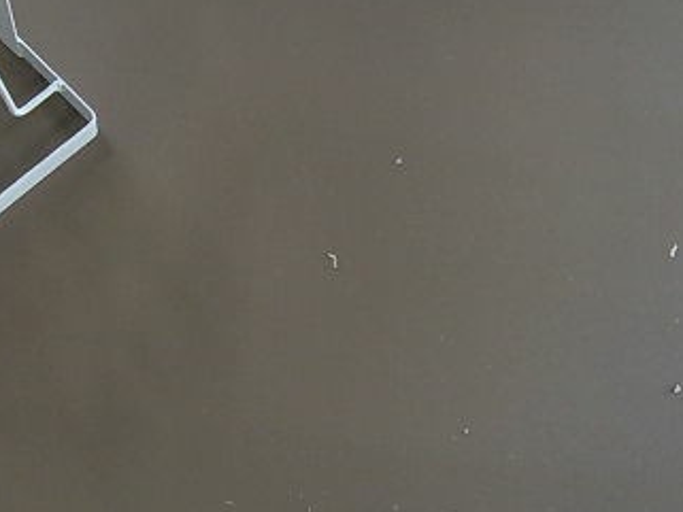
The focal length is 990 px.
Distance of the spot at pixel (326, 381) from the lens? 0.455 meters
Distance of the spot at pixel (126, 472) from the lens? 0.425 meters
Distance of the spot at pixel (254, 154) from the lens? 0.484 meters
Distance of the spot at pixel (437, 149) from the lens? 0.504 meters
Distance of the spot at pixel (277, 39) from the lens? 0.506 meters
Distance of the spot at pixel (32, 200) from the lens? 0.455 meters
